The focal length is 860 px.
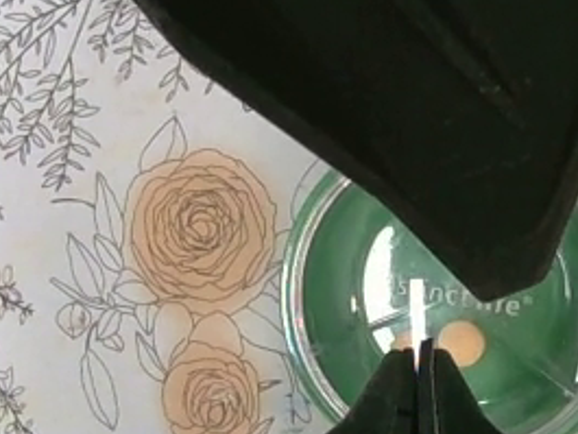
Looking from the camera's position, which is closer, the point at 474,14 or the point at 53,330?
the point at 474,14

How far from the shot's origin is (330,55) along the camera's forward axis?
0.360 ft

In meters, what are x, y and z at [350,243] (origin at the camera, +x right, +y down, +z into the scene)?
(0.014, 0.006, 0.189)

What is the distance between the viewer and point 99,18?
22.5cm

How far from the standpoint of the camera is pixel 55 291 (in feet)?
0.75

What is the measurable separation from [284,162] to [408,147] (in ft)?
0.30

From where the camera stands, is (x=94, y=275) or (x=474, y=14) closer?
(x=474, y=14)

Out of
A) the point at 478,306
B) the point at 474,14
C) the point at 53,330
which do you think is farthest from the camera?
the point at 53,330

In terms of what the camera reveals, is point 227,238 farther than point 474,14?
Yes

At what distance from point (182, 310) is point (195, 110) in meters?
0.05

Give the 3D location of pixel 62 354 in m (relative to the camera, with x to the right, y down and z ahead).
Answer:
(-0.057, 0.035, 0.227)

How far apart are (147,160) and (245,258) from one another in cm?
3.5

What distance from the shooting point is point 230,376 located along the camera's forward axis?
0.21m

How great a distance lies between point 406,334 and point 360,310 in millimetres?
11

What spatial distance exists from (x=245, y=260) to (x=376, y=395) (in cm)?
9.8

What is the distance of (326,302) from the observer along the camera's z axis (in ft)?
0.62

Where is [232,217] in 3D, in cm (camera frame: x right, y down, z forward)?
(-1.3, 0.0, 21.2)

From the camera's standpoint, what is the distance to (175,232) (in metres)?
0.22

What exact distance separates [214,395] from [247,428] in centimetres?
1.1

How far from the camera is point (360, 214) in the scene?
18.8 centimetres

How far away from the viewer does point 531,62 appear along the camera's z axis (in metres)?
0.10

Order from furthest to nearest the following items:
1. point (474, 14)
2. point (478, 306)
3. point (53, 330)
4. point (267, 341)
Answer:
point (53, 330) > point (267, 341) > point (478, 306) > point (474, 14)

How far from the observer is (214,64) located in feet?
0.34
